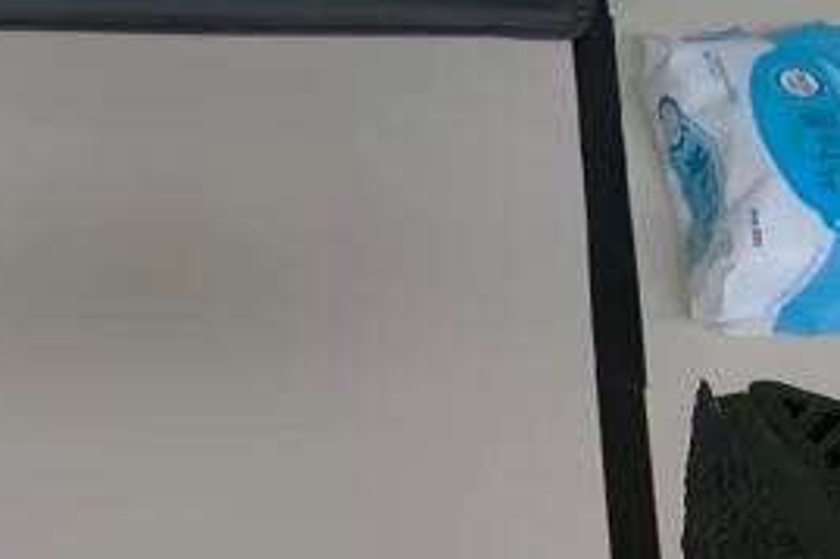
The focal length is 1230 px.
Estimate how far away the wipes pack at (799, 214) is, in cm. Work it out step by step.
Physical span ≈ 11.6 cm
Edge pixels: (761, 38), (825, 331)
Span in pixels = √((825 − 761)² + (331 − 38)²) = 300 px
Depth = focal length × physical span ÷ span in pixels = 1230 × 11.6 ÷ 300 = 47.6 cm
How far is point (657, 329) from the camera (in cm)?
48.0
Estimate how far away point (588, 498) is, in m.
0.45
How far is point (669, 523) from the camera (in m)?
0.45
